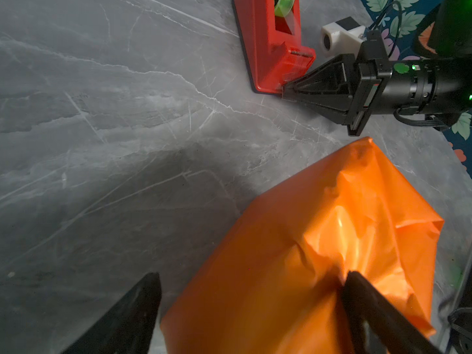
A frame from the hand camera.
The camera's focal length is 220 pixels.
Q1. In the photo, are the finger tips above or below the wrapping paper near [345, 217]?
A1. below

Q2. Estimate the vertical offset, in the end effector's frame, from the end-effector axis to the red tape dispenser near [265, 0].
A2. up: 12.6 cm

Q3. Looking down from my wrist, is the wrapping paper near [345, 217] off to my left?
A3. no

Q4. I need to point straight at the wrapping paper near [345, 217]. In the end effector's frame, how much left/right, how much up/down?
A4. right: 4.1 cm and up: 2.0 cm

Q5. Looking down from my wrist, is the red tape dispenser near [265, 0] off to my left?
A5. no

